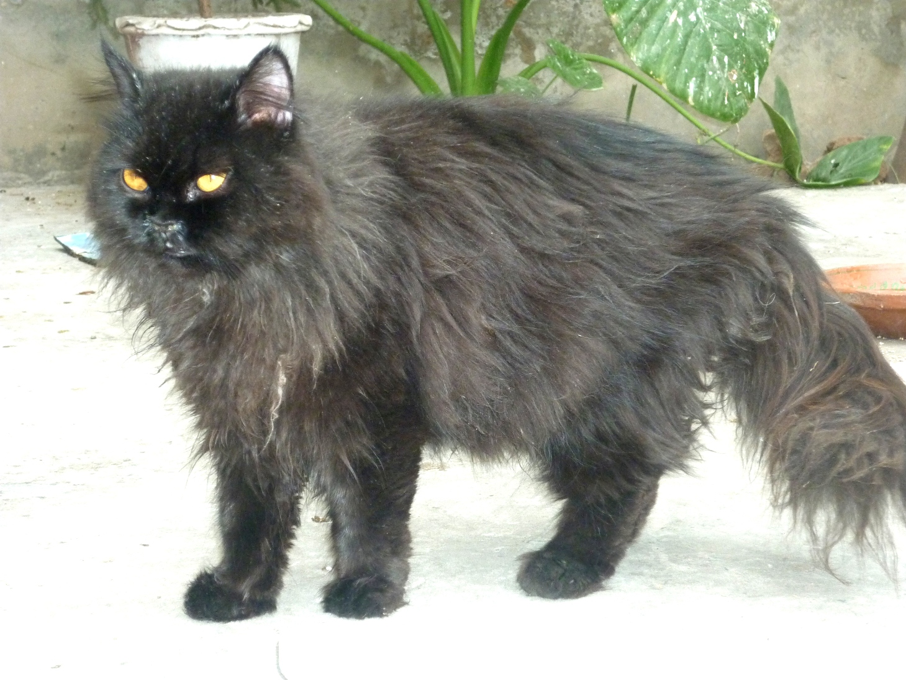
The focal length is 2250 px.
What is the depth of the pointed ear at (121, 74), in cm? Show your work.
Edge pixels: (104, 39), (128, 101)
Actual span: about 3.8 cm
Span in the image = sqrt((128 - 104)^2 + (101 - 39)^2) = 66 px
Distance from the camera = focal length * actual span / span in the image = 2250 * 3.8 / 66 = 129.5 cm
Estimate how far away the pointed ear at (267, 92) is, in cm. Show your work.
Edge pixels: (273, 46), (274, 127)
Actual span: about 4.5 cm
Span in the image = sqrt((274 - 273)^2 + (127 - 46)^2) = 81 px
Distance from the camera = focal length * actual span / span in the image = 2250 * 4.5 / 81 = 125.0 cm
